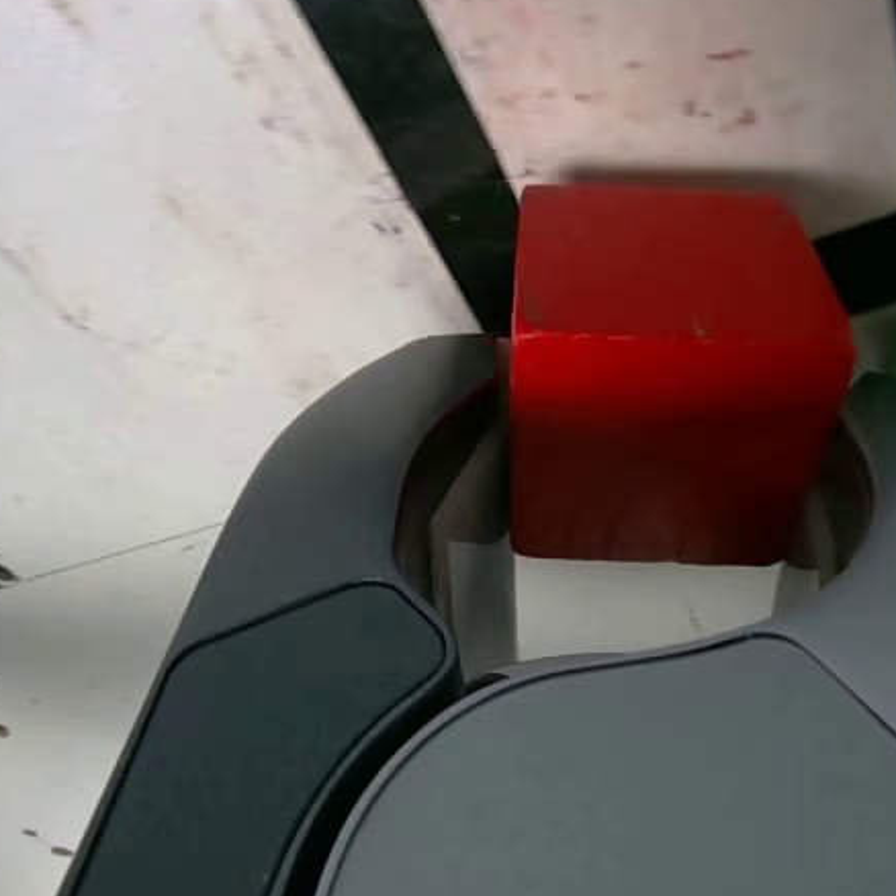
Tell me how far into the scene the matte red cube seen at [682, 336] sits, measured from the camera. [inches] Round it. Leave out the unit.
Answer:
3
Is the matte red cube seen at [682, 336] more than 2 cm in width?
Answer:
Yes.
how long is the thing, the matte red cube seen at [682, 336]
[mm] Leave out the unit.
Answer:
53
